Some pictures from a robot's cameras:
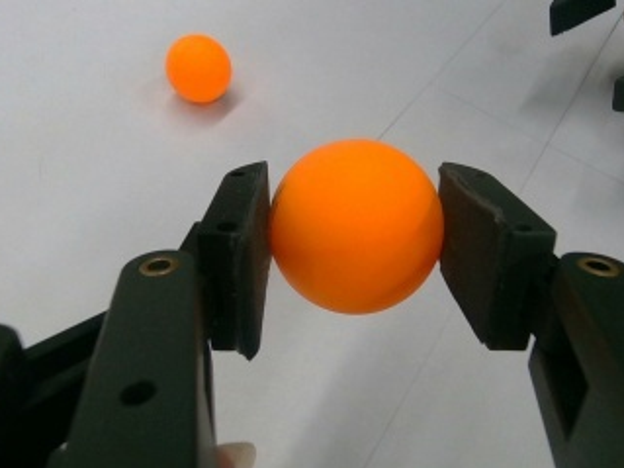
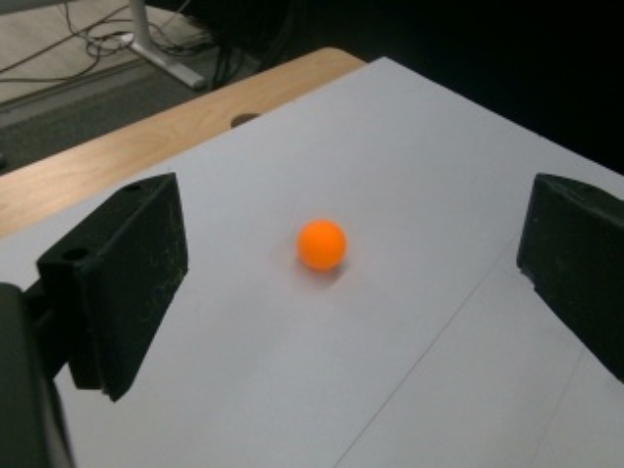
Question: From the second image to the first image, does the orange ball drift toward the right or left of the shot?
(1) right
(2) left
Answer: (2) left

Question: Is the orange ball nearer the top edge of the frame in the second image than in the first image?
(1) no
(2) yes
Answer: (1) no

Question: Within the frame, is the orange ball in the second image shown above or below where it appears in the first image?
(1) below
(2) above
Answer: (1) below

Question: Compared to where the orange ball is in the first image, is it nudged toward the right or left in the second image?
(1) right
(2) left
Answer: (1) right

